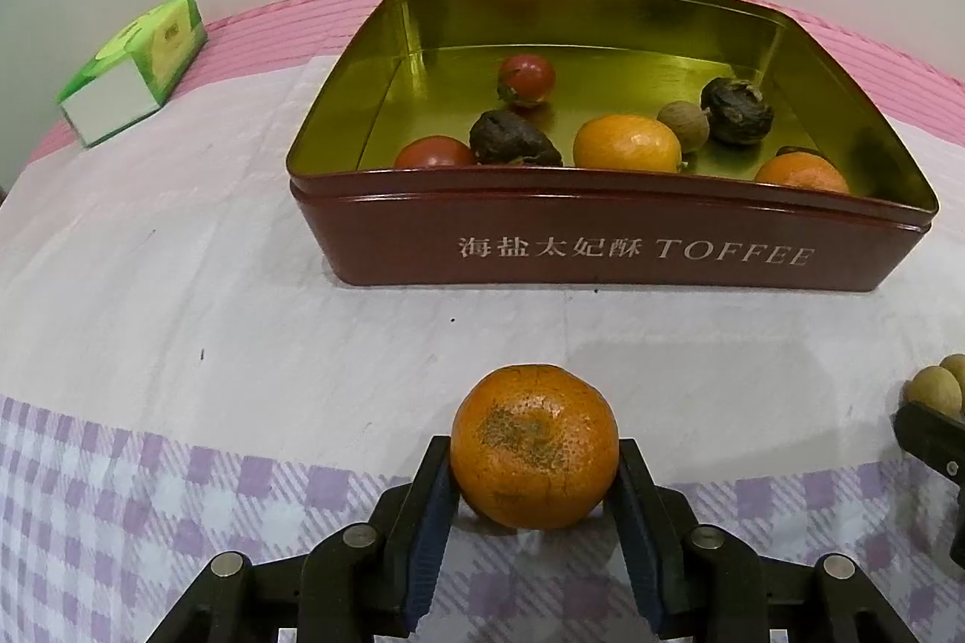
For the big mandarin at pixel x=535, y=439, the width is 1.5 inches.
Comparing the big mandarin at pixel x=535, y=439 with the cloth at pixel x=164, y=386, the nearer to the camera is the big mandarin.
